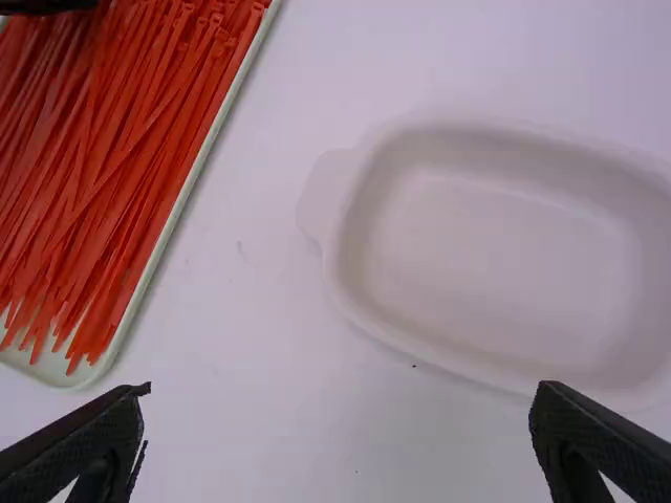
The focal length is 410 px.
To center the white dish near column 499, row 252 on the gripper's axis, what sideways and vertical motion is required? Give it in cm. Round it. 10 centimeters right, 4 centimeters down.
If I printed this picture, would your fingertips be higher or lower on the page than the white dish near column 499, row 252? Lower.
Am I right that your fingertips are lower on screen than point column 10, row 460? No.
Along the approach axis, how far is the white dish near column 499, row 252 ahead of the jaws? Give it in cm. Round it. Approx. 16 centimeters.
